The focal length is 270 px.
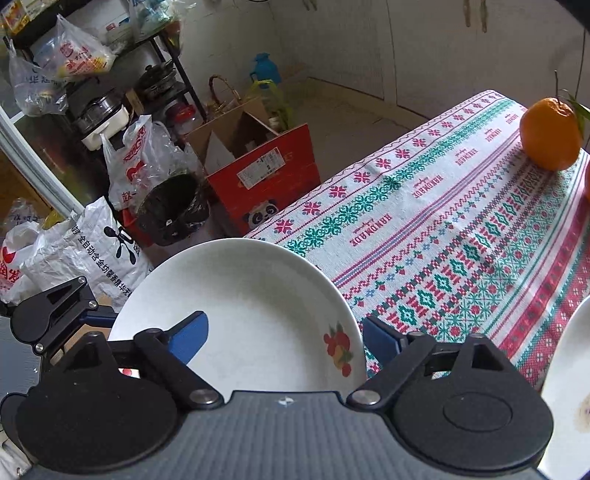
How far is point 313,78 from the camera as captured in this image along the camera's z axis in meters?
1.41

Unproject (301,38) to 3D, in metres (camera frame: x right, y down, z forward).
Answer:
(0.088, -1.223, 1.216)

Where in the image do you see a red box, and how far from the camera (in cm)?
(258, 177), 73.6 cm

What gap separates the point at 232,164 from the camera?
2.174ft

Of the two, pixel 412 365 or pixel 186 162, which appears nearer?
pixel 412 365

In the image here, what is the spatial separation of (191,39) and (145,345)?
5.403 feet

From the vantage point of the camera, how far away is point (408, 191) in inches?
8.54

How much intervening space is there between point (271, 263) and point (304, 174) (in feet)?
2.28

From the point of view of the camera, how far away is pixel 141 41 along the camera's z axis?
74.8 cm

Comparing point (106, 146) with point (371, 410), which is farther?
point (106, 146)

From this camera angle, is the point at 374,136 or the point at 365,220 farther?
the point at 374,136

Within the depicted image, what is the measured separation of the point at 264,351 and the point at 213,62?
164.1cm

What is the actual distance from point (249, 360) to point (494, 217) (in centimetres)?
22.1

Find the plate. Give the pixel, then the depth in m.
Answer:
(258, 302), 0.167 m

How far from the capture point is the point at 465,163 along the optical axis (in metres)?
0.22

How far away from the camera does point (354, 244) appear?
0.672 feet

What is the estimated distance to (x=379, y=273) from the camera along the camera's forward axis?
187 mm

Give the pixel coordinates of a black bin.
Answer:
(173,210)

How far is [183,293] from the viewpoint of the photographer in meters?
0.18

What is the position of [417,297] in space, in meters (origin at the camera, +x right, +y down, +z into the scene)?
(0.089, 0.030, 0.170)
